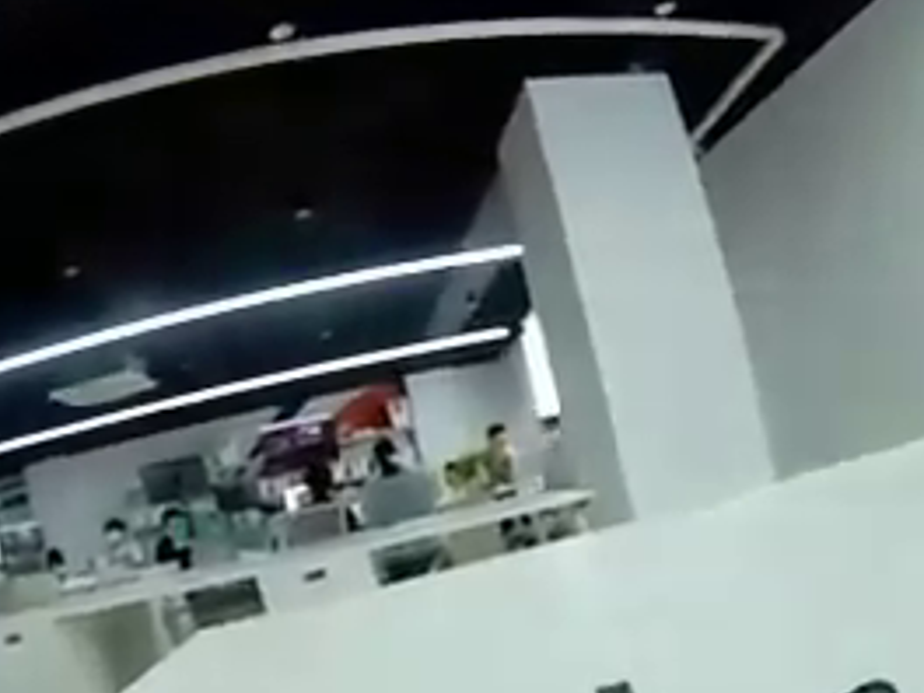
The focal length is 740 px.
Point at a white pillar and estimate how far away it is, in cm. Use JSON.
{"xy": [663, 425], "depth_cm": 318.0}
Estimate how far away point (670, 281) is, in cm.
326.9
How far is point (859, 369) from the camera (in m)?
3.250
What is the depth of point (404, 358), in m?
5.103
